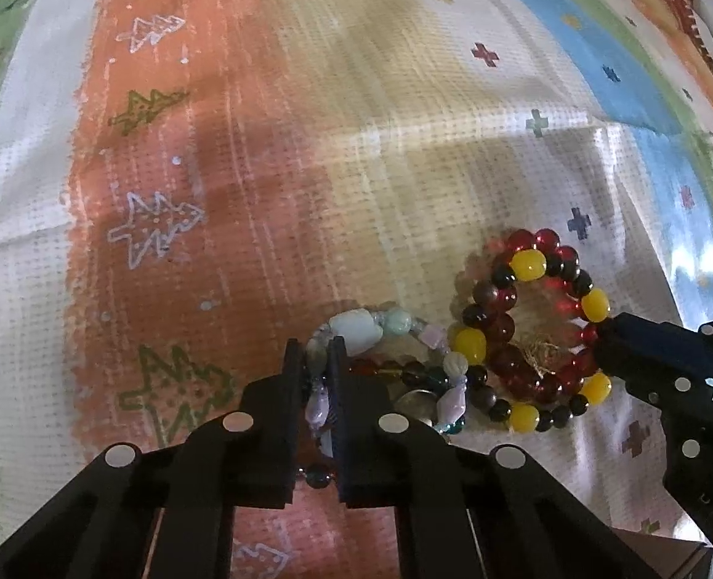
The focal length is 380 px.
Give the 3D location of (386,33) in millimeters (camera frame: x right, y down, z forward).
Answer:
(21, -142, 177)

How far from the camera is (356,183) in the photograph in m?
0.15

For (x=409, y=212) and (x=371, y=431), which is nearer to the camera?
(x=371, y=431)

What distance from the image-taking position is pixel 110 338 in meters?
0.12

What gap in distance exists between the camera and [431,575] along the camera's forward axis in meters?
0.04

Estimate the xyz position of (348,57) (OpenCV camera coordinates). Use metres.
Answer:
(-0.001, -0.118, 0.168)

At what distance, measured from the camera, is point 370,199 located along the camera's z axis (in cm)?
15.0

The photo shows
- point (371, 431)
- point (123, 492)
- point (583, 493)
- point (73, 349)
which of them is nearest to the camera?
point (123, 492)

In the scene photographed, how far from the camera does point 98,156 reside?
13.3cm

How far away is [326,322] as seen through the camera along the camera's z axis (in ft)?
0.45

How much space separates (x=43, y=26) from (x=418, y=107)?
26.3 cm

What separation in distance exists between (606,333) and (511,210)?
0.07 m

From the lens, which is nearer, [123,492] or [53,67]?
[123,492]

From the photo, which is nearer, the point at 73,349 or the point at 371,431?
the point at 371,431

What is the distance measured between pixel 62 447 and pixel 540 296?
203mm

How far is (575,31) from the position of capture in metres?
0.23

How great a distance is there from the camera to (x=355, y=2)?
18.3 centimetres

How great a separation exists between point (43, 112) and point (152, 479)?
0.634 feet

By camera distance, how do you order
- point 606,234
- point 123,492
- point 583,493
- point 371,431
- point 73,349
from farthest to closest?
point 606,234
point 583,493
point 73,349
point 371,431
point 123,492

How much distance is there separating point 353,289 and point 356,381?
0.05 meters

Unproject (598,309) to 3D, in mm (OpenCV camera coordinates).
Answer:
(103, 10, 138)

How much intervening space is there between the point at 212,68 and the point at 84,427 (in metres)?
0.17

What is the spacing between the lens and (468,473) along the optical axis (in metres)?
0.07
